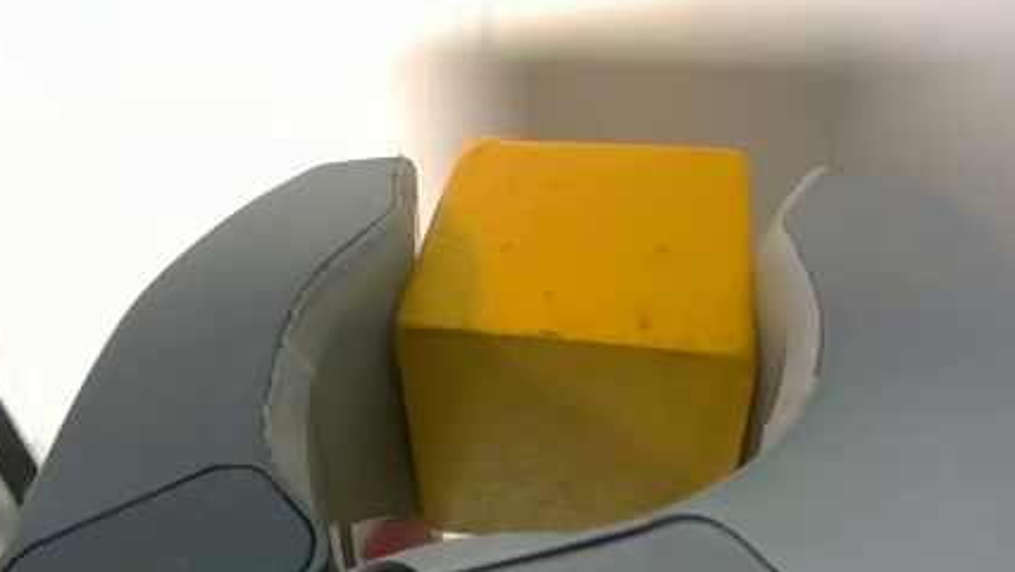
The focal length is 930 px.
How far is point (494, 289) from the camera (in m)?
0.105
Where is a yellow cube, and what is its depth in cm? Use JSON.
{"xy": [575, 322], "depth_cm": 10.0}
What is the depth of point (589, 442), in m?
0.106
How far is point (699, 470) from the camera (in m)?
0.105
